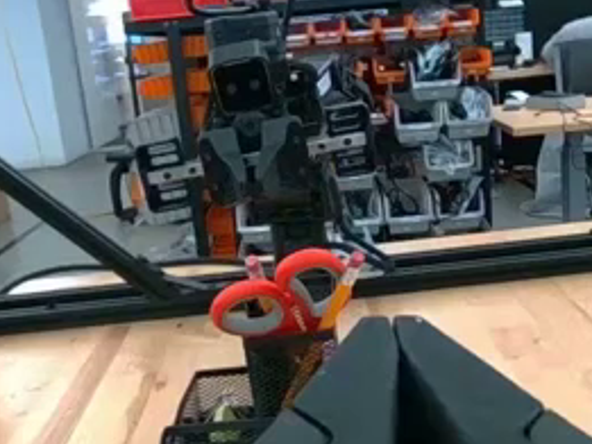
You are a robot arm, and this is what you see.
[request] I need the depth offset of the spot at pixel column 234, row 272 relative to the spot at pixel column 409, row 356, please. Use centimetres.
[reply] In this image, the spot at pixel column 234, row 272 is behind the spot at pixel column 409, row 356 by roughly 71.0 centimeters.
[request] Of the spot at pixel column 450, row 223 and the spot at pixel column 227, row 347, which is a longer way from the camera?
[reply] Between the spot at pixel column 450, row 223 and the spot at pixel column 227, row 347, the greater distance from the camera belongs to the spot at pixel column 450, row 223.
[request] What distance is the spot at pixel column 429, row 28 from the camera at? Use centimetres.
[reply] From the look of it, the spot at pixel column 429, row 28 is 216.7 centimeters from the camera.
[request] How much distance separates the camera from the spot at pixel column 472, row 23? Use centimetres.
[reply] From the lens, the spot at pixel column 472, row 23 is about 217.4 centimeters away.
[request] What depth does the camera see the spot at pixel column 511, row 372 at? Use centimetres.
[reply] The camera depth at the spot at pixel column 511, row 372 is 54.9 centimeters.
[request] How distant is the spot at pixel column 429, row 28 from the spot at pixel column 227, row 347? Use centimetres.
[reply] The direct distance between the spot at pixel column 227, row 347 and the spot at pixel column 429, row 28 works out to 172.1 centimeters.
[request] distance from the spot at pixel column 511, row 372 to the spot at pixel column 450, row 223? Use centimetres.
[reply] The straight-line distance between the spot at pixel column 511, row 372 and the spot at pixel column 450, row 223 is 175.7 centimeters.
